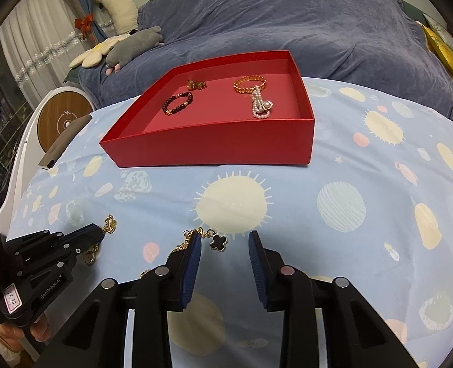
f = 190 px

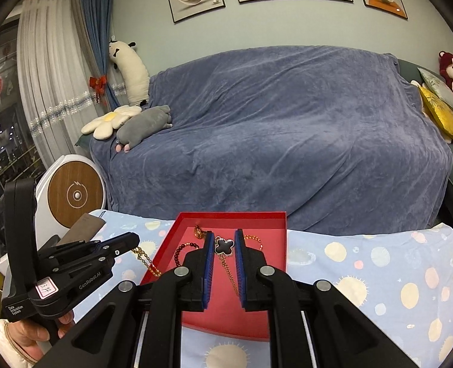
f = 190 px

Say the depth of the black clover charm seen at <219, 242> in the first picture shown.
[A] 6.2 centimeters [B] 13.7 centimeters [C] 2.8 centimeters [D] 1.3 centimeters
[B]
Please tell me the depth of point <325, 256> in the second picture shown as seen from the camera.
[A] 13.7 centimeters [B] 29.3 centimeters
[B]
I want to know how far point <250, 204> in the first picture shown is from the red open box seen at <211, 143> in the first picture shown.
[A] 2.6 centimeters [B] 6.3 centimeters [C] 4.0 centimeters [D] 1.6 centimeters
[B]
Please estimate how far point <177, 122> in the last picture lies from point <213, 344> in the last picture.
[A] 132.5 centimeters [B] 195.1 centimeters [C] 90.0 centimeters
[A]
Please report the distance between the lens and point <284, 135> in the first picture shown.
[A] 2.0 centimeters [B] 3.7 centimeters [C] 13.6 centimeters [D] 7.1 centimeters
[C]
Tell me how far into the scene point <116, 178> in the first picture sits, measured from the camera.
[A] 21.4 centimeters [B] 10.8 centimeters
[A]
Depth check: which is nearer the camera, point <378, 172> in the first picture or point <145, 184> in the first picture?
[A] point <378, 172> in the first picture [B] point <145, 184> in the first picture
[A]
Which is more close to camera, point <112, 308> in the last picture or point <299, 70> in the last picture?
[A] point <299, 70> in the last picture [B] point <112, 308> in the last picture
[B]
